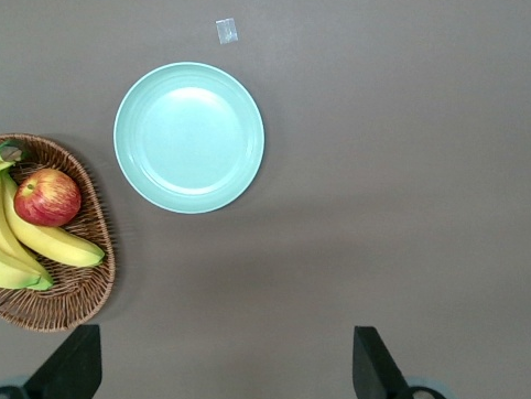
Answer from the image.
Set the gripper width for the plate near column 190, row 130: how wide is it? A rough figure will do.
About 8 inches.
I want to know how far the wicker basket near column 79, row 292 is from the camera. A rough figure will do.
The camera is 24 inches from the wicker basket near column 79, row 292.
So how far is the small pale scrap near column 226, row 25 from the plate near column 190, row 130? A rough figure will do.
That's roughly 6 inches.
